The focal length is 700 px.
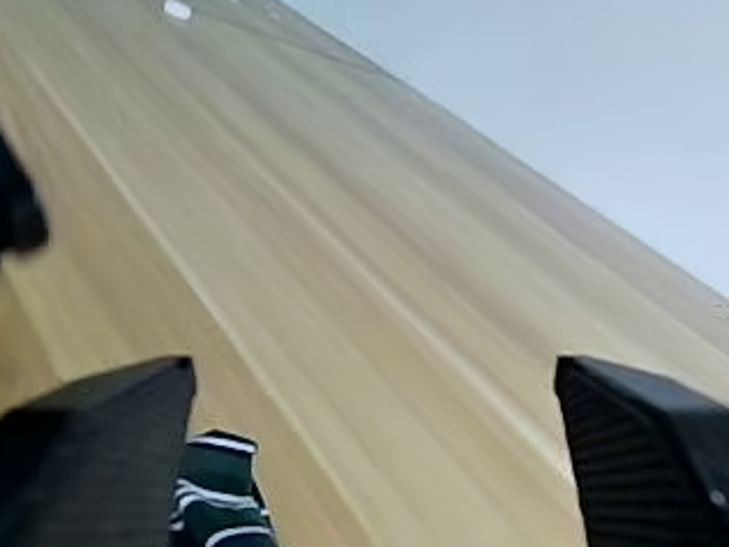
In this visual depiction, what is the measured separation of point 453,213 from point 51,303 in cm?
38.3

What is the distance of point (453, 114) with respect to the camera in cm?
79.9

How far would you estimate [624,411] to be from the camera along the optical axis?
81mm

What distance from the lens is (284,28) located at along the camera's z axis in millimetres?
856

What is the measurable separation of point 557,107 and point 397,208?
27.8 cm

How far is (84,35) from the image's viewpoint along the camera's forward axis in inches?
21.95

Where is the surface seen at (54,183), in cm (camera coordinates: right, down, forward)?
(-15.6, -4.5, 34.6)

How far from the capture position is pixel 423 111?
82.1cm

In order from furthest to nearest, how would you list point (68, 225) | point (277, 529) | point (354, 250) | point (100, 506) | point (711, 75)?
1. point (711, 75)
2. point (354, 250)
3. point (68, 225)
4. point (277, 529)
5. point (100, 506)

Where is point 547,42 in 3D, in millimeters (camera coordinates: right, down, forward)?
(180, -227, 728)

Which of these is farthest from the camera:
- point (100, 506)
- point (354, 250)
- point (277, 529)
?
point (354, 250)

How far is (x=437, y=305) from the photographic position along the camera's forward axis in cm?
42.7

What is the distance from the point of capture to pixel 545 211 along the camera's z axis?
70.3 cm

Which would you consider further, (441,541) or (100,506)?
(441,541)

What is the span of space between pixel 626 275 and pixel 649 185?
111mm

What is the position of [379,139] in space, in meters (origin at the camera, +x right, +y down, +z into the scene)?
(0.014, -0.128, 0.686)

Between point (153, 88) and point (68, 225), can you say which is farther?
point (153, 88)

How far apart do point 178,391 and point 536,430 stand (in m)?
0.287

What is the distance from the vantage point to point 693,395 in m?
0.080

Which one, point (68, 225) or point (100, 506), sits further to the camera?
point (68, 225)

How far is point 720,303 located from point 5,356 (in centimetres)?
59.9

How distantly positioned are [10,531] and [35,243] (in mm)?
34

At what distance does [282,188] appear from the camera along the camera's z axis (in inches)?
18.69
